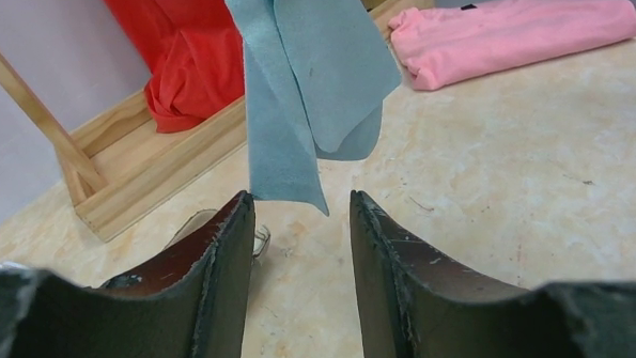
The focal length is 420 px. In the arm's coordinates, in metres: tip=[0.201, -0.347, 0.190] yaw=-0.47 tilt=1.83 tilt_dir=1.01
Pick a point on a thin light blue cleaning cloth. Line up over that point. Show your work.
Thin light blue cleaning cloth: pixel (321, 71)
Spot straight below the gripper: (302, 200)
Gap right in the picture ≈ 0.020 m
Gap up in the picture ≈ 0.013 m
Picture right, in the arm's axes = (cos(yaw), sin(yaw)) = (cos(-0.47), sin(-0.47)) = (0.892, -0.453)
Picture up, in the arm's axes = (-sin(yaw), cos(yaw)) = (0.453, 0.892)
Move = gap right × picture right + gap up × picture up = 0.020 × (0.892, -0.453) + 0.013 × (0.453, 0.892) = (0.024, 0.003) m
Target = tip + move = (0.201, -0.347) + (0.024, 0.003) = (0.225, -0.344) m
Length of the move = √(0.024² + 0.003²) = 0.024 m
Lined up before moving (within 0.02 m)? 0.024 ≥ 0.02, so no
